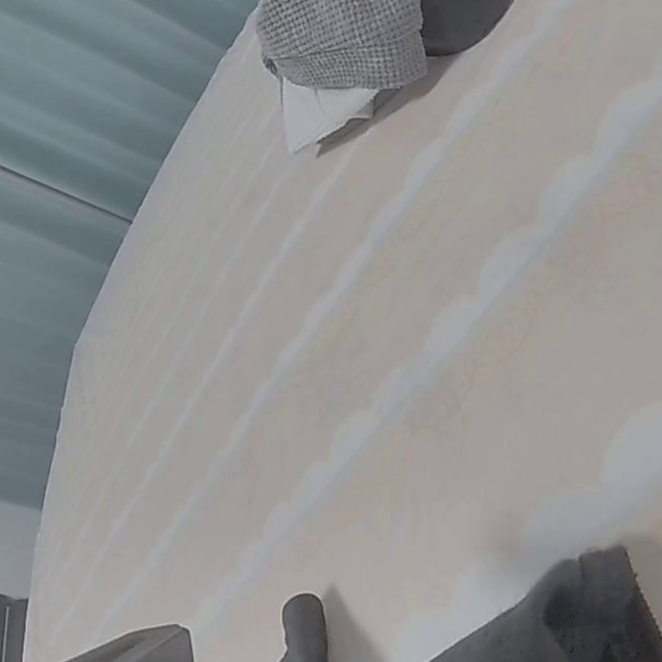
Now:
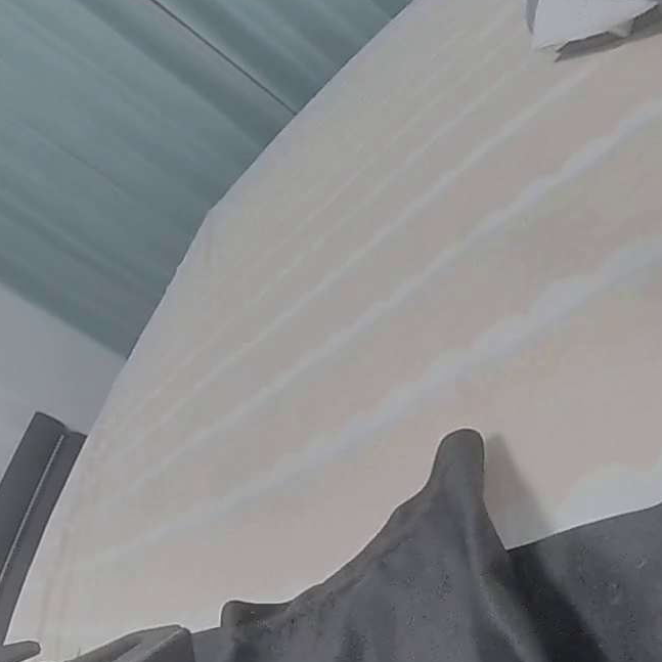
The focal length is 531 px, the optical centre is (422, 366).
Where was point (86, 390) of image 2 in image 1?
[13, 553]
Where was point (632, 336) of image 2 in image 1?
[411, 473]
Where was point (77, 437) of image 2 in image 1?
[20, 605]
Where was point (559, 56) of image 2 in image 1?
[319, 150]
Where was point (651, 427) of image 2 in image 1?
[440, 568]
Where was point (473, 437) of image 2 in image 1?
[307, 600]
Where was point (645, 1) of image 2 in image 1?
[367, 89]
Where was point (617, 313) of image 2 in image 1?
[396, 449]
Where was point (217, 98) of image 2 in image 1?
[51, 230]
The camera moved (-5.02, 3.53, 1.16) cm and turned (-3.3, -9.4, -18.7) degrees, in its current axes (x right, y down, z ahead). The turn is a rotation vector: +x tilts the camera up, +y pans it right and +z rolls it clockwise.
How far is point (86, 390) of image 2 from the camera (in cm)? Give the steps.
In image 1: (13, 553)
Lens distortion: too large to triangulate
Depth by eye ≈ 225.0 cm
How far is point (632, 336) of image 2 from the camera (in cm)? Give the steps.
In image 1: (411, 473)
Lens distortion: too large to triangulate
Depth by eye ≈ 15.7 cm
